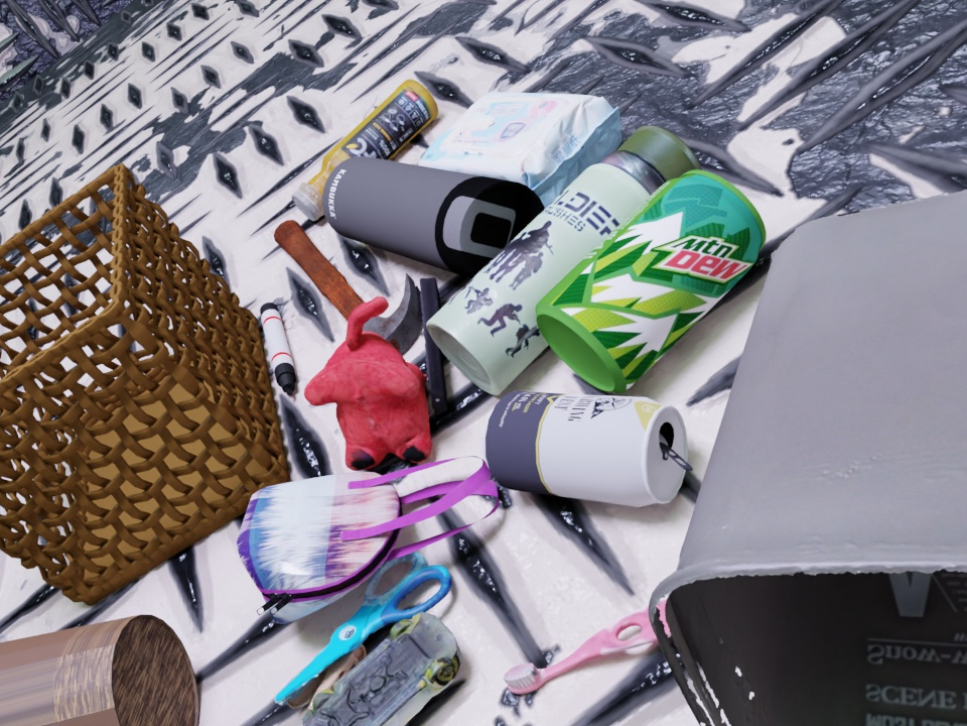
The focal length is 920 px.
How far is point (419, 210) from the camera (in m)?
0.775
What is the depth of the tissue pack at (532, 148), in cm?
84.0
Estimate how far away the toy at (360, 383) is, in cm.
69.1
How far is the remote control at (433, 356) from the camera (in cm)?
74.5
